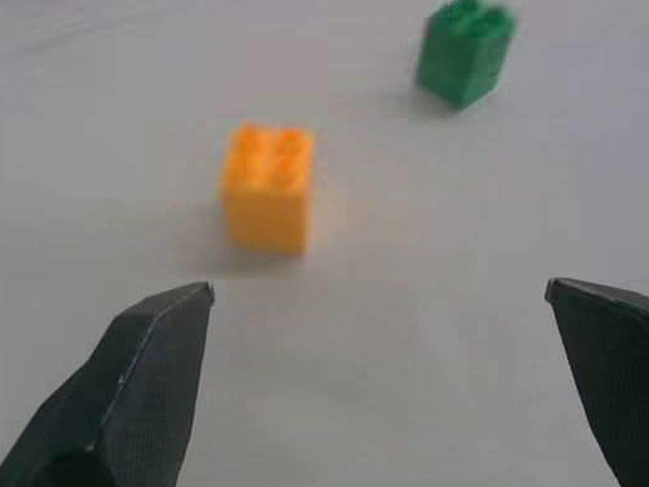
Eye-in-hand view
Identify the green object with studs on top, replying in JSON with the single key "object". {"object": "toy building block"}
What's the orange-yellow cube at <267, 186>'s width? 2.9 centimeters
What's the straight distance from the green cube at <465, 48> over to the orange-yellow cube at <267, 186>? 11.4 centimeters
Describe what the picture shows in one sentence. An orange and a green toy building block sit apart on a plain light grey surface, with two black gripper fingers visible at the lower left and right.
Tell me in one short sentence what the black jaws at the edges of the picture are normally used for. They are used for gripping and picking up objects.
